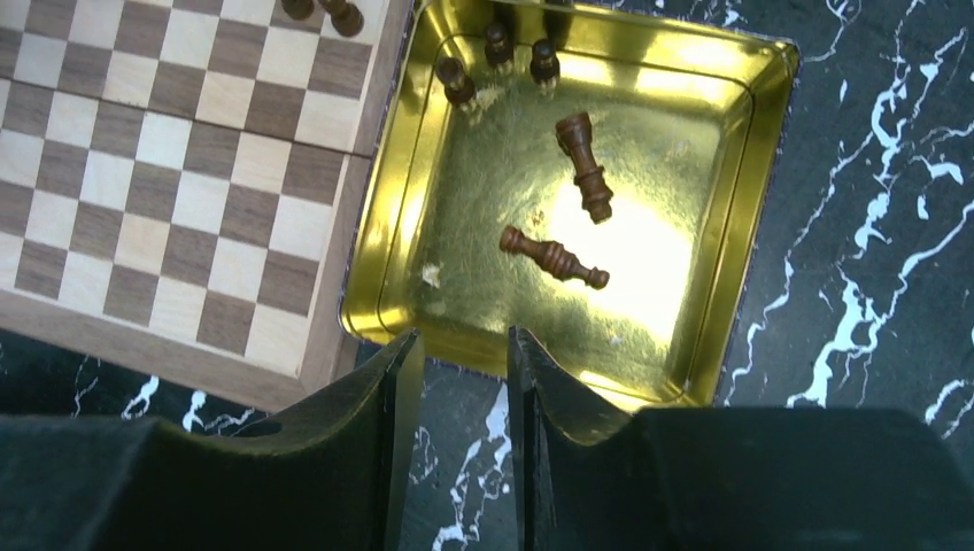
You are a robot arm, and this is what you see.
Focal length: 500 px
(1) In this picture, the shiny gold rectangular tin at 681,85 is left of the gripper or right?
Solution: Right, that's it.
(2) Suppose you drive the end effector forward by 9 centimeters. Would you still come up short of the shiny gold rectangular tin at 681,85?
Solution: Yes.
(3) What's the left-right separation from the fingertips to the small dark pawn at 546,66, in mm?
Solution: Probably 39 millimeters to the right.
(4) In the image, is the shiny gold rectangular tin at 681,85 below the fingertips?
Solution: No.
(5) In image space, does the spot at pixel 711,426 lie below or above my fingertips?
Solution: In the picture, the spot at pixel 711,426 is below the fingertips.
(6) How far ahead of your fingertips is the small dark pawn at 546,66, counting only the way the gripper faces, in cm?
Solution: Around 15.9 centimeters forward.
